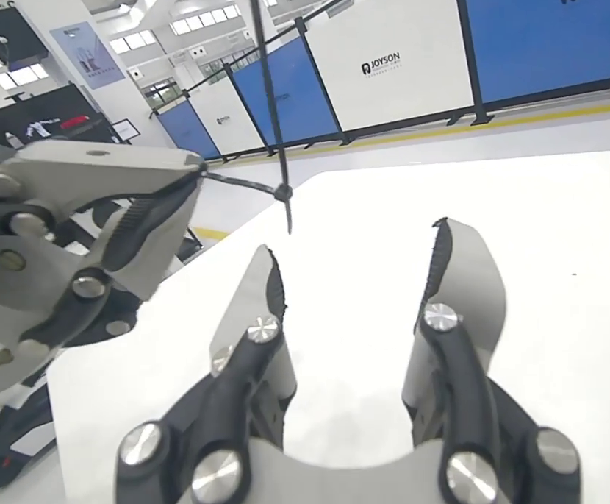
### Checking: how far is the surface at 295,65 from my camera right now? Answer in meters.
2.90

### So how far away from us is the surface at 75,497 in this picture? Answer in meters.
0.32

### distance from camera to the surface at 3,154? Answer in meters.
0.11

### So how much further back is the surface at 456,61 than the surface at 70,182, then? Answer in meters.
1.83

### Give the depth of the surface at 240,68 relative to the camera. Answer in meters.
3.41

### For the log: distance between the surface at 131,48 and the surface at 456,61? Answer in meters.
5.14

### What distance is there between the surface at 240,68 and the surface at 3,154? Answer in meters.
3.79

